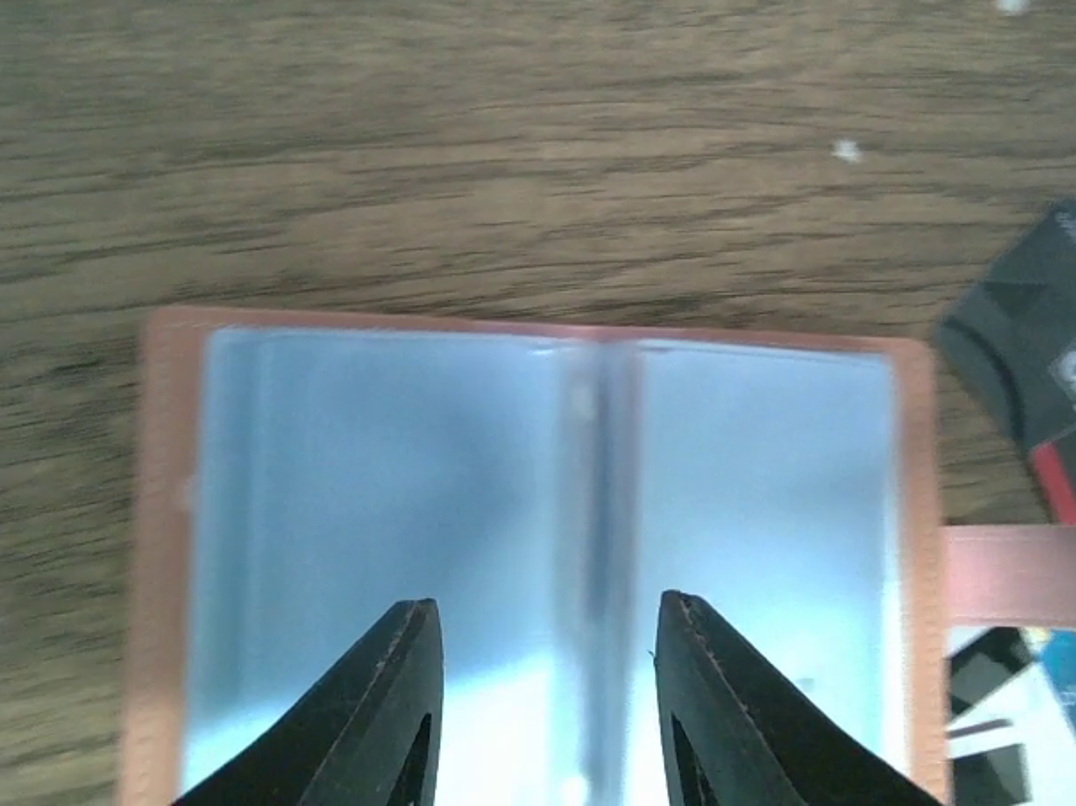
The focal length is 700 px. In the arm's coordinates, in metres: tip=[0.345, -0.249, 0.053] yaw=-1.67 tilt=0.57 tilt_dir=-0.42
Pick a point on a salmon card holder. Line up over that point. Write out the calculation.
Salmon card holder: pixel (530, 476)
Where the gripper would land: (516, 594)
Error right in the picture ≈ 0.003 m
Error up in the picture ≈ 0.022 m
Picture right, in the arm's axes = (cos(yaw), sin(yaw)) = (cos(-1.67), sin(-1.67)) = (-0.099, -0.995)
Picture up, in the arm's axes = (-sin(yaw), cos(yaw)) = (0.995, -0.099)
Move = error right × picture right + error up × picture up = 0.003 × (-0.099, -0.995) + 0.022 × (0.995, -0.099) = (0.022, -0.005) m
Target = tip + move = (0.345, -0.249) + (0.022, -0.005) = (0.367, -0.254) m
Length of the move = √(0.022² + (-0.005)²) = 0.023 m
Lined up before the move (within 0.02 m)? 0.023 ≥ 0.02, so no
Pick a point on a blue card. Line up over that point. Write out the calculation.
Blue card: pixel (1075, 668)
Where the gripper would land: (516, 594)
Error right in the picture ≈ 0.131 m
Error up in the picture ≈ -0.024 m
Picture right, in the arm's axes = (cos(yaw), sin(yaw)) = (cos(-1.67), sin(-1.67)) = (-0.099, -0.995)
Picture up, in the arm's axes = (-sin(yaw), cos(yaw)) = (0.995, -0.099)
Move = error right × picture right + error up × picture up = 0.131 × (-0.099, -0.995) + (-0.024) × (0.995, -0.099) = (-0.037, -0.128) m
Target = tip + move = (0.345, -0.249) + (-0.037, -0.128) = (0.308, -0.377) m
Length of the move = √((-0.037)² + (-0.128)²) = 0.133 m
Lined up before the move (within 0.02 m)? 0.133 ≥ 0.02, so no
